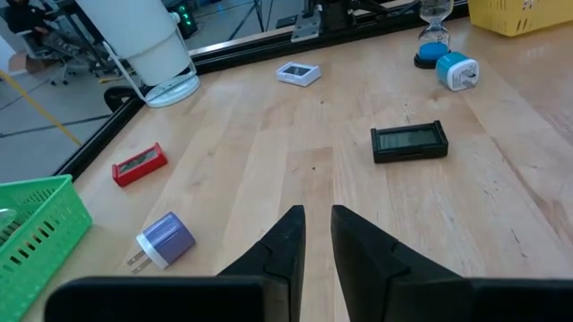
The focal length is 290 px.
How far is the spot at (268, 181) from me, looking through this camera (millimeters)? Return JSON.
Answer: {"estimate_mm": 286}
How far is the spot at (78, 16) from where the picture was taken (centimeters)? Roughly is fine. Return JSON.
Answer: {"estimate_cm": 343}
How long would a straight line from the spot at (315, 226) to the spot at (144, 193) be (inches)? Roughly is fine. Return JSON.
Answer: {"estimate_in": 8}
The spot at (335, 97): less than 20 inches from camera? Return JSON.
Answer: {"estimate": true}
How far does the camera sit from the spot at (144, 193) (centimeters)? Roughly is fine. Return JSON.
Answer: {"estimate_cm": 32}
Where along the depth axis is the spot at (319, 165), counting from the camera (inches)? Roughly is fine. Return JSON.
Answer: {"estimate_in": 11}
